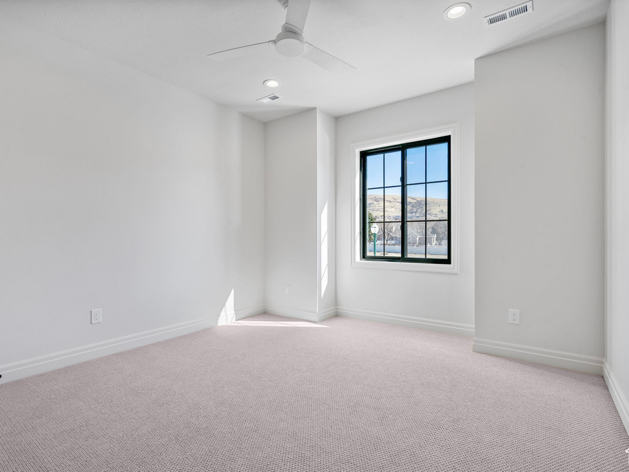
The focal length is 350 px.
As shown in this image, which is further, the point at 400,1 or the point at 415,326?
the point at 415,326

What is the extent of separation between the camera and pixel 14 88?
8.19 ft

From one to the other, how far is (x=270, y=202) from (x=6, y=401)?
3286 millimetres

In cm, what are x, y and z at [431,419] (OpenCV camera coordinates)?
(65, 103, 200)

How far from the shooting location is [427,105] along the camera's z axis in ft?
13.0

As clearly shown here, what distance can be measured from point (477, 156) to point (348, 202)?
175 centimetres

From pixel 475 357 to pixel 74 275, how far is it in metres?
3.40

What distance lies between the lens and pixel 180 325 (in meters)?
3.68

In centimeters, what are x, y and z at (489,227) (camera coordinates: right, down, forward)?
(150, -7, 308)

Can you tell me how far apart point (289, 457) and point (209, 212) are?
293 centimetres

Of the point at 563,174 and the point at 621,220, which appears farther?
the point at 563,174

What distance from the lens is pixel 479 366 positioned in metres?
2.82

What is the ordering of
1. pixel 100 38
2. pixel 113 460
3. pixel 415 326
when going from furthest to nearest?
pixel 415 326 → pixel 100 38 → pixel 113 460

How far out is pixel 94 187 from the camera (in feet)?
9.69

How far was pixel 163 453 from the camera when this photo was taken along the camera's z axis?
65.5 inches

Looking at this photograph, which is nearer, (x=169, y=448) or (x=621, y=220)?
(x=169, y=448)

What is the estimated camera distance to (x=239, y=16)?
246 cm

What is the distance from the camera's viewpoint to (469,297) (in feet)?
12.2

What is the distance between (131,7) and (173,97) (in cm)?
126

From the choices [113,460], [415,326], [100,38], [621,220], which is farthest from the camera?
[415,326]

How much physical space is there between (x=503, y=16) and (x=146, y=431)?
347 centimetres

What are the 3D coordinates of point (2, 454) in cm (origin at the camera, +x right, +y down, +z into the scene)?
(-149, 104, 164)

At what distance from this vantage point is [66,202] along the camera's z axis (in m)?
2.77
